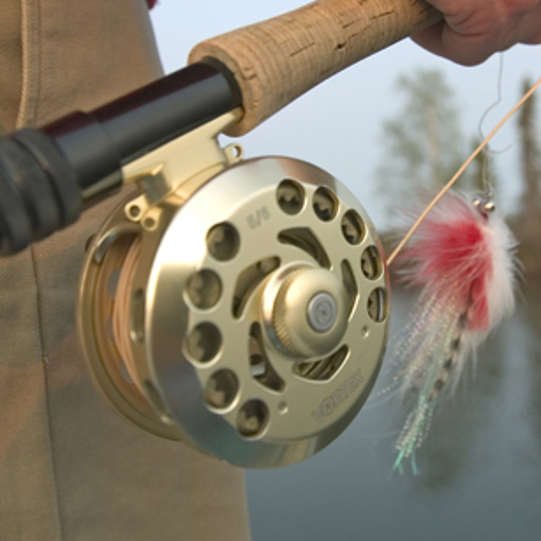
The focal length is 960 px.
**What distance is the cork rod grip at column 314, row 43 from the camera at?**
It's about 12.8 in away.

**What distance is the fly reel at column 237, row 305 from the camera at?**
It's about 10.9 in away.

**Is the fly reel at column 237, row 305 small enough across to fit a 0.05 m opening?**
no

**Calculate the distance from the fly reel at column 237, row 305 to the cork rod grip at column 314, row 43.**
Looks like 3.8 in.

